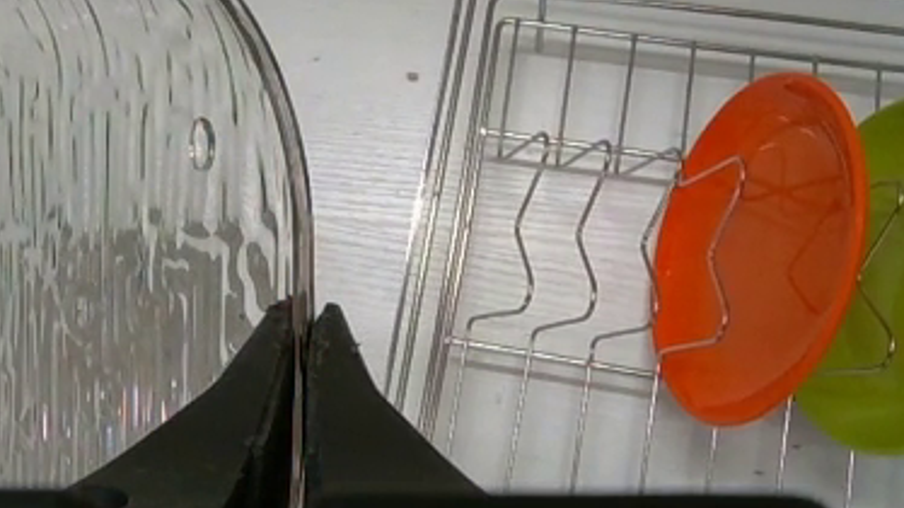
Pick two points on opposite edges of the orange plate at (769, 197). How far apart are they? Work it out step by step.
True span: about 14.5 cm
Opposite edges: (702, 419), (815, 80)
Span in pixels = sqrt((815 - 702)^2 + (419 - 80)^2) = 357 px
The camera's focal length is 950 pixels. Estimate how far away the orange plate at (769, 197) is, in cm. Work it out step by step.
Distance = focal length * true span / span in pixels = 950 * 14.5 / 357 = 38.6 cm
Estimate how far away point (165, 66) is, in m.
0.183
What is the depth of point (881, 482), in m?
0.440
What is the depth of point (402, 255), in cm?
50.3
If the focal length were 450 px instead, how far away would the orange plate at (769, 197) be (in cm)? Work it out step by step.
Distance = focal length * true span / span in pixels = 450 * 14.5 / 357 = 18.3 cm
